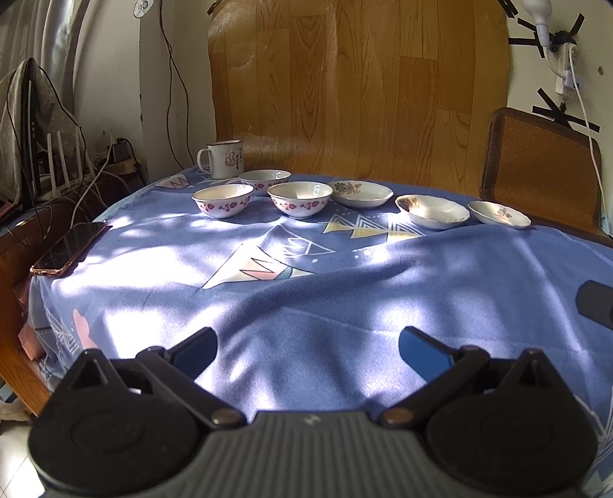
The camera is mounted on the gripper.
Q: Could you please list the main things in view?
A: Bowls, mug, phone, blue cloth, wood-grain panel, brown chair back, cables, black gripper
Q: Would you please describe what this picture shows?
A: A black two-fingered gripper faces a table covered with a blue patterned cloth, on which several floral bowls and a mug stand in front of a wood-grain panel.
Q: Can you tell how far the point at (319, 75) is from the camera?
A: Approx. 60.1 centimeters.
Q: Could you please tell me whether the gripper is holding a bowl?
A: No, it isn't.
Q: Check the photo: how much farther is the point at (103, 249) than the point at (85, 396)?
A: Approx. 28.5 centimeters.
Q: Range to the large wooden board at (356, 84)?
A: Approx. 58.9 centimeters.
Q: Is the phone at (69, 250) farther from the camera than the white mug at (223, 159), or is it the other way around?
A: The white mug.
